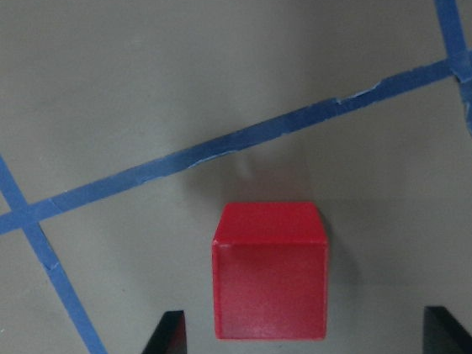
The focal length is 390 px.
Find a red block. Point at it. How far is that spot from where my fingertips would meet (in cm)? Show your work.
Where the fingertips would meet: at (301, 316), depth ≈ 16.0 cm
Red block: at (270, 245), depth ≈ 16.1 cm
Forward = object depth - fingertip depth = 16.1 - 16.0 = 0.1 cm
Right of the fingertips ≈ -1.3 cm
Down from the fingertips ≈ -2.9 cm
Total distance = √(forward² + right² + down²) = √(0.1² + (-1.3)² + (-2.9)²) = 3.2 cm
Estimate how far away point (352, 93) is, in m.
0.192
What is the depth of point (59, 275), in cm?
21.7
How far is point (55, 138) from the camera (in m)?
0.196
